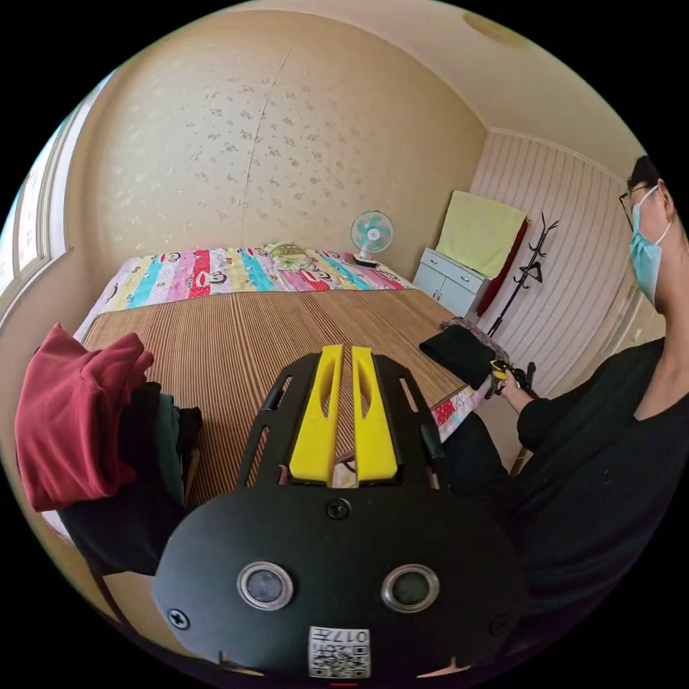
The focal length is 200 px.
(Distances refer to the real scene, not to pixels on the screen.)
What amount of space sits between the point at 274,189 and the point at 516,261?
132.06 inches

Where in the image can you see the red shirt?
(68, 423)

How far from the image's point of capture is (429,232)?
2.817m

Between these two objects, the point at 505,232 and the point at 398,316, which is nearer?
the point at 398,316

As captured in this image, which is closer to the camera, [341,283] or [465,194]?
[341,283]

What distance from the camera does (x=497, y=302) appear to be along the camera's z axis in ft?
8.734

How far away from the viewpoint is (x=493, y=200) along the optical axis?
201.5 centimetres

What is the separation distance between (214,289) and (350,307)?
85.4 cm

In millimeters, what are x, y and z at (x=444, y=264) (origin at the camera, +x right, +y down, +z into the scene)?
(1511, -1364, 2791)

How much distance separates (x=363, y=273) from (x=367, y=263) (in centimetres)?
36.4

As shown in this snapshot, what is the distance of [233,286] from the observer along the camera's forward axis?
1097 mm

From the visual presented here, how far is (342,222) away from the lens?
2135 mm

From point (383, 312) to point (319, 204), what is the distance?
61.52 inches

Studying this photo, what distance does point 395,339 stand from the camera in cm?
108.4

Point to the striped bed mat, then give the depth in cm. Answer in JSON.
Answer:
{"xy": [244, 337], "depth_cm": 77.6}

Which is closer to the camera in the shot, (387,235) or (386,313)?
(386,313)

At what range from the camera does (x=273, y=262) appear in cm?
160.5

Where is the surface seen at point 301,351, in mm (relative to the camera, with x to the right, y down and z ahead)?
(-187, -3, 810)

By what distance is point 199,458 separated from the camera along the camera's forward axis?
37.4 cm
